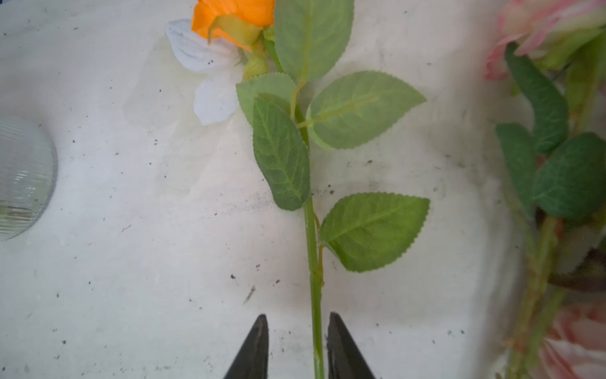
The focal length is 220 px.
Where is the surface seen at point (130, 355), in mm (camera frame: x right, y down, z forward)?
(-110, 98, 131)

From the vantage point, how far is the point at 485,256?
11.3 centimetres

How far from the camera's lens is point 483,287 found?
11.1 centimetres

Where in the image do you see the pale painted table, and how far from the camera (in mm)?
(127, 265), 140 mm

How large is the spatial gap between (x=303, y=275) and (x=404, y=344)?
61 mm

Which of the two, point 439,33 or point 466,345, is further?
point 439,33

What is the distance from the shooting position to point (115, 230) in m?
0.145

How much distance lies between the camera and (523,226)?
0.112 metres

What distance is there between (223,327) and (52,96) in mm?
213

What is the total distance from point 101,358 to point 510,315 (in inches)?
9.40

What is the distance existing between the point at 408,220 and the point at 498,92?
93 millimetres

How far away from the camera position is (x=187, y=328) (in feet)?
0.423

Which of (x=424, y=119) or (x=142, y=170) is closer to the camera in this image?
(x=424, y=119)

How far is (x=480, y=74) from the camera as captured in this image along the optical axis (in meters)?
0.127

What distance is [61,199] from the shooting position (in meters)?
0.155

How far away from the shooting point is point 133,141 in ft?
0.503

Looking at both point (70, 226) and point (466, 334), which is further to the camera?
point (70, 226)

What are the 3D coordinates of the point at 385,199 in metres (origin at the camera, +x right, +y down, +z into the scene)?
(0.037, 0.005, 0.098)
